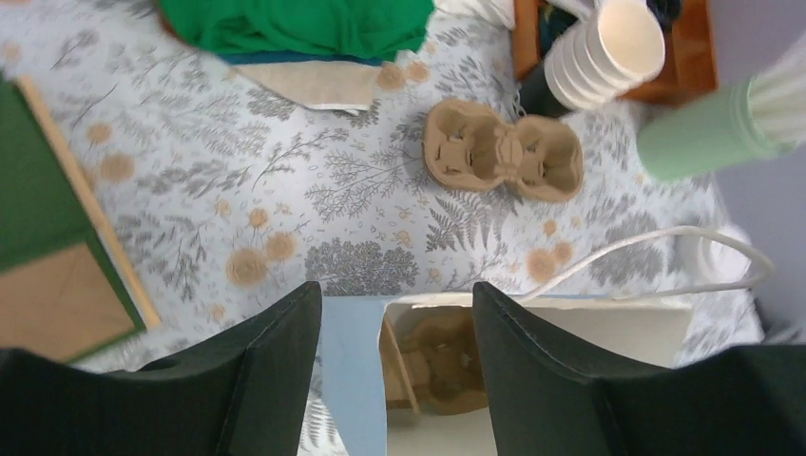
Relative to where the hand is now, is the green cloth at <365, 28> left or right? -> Looks like left.
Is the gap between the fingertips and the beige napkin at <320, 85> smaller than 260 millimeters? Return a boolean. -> False
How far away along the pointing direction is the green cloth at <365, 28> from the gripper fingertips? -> 14.1 inches more.
